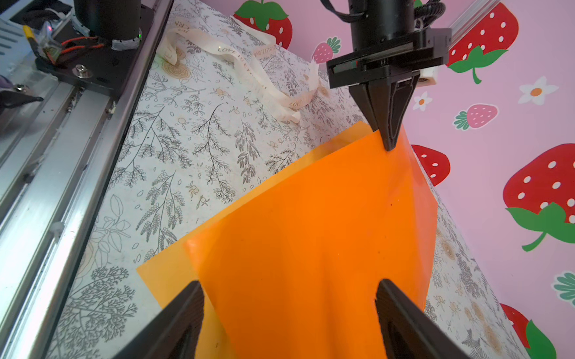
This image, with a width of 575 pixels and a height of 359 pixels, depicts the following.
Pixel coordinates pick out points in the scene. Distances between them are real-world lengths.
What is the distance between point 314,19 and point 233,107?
0.42 metres

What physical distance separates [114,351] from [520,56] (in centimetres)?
89.7

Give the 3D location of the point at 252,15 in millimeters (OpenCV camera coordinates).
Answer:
(-92, -402, 556)

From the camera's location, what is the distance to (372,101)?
0.698ft

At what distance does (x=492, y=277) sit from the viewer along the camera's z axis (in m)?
0.52

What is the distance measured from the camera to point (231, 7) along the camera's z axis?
53.6 cm

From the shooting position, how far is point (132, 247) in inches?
7.46

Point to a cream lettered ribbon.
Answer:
[251,62]

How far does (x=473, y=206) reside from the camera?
57.3 centimetres

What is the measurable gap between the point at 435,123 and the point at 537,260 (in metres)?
0.40

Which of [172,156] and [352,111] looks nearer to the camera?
[172,156]

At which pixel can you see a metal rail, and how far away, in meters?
(65, 131), 0.204 meters

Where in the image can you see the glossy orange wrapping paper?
[319, 232]

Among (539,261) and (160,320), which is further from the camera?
(539,261)

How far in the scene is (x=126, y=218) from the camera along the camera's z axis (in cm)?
19.7

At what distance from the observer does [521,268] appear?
1.594 feet

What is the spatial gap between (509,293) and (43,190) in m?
0.79

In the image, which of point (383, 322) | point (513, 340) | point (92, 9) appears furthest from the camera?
point (513, 340)

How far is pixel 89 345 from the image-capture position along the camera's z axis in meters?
0.15

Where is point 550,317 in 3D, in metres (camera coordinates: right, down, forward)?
(0.522, 0.255, 0.444)
